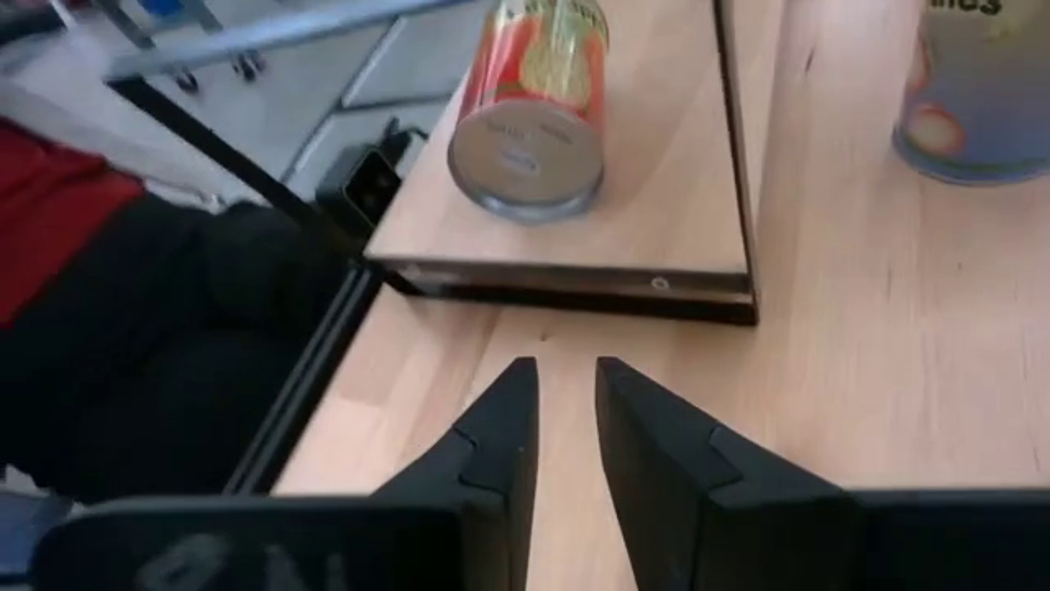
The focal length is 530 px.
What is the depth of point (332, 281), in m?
0.474
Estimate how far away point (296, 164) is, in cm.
215.5
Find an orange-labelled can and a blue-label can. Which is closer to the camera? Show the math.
Orange-labelled can: pixel (527, 164), depth ≈ 24.5 cm
Blue-label can: pixel (972, 133), depth ≈ 22.0 cm
Compare the depths: 22.0 < 24.5
Answer: blue-label can
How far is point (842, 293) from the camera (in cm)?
23.0
